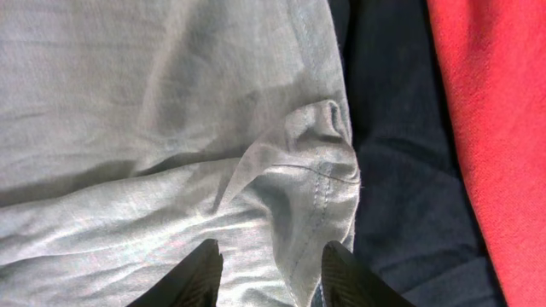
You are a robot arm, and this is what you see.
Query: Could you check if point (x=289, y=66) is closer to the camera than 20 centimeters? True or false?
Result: true
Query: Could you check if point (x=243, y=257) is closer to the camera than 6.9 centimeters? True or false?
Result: false
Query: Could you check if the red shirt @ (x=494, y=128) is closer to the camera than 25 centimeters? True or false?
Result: true
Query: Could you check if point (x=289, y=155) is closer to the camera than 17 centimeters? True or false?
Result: true
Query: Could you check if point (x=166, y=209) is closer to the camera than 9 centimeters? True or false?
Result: false
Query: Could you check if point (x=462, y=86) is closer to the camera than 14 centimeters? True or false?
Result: true
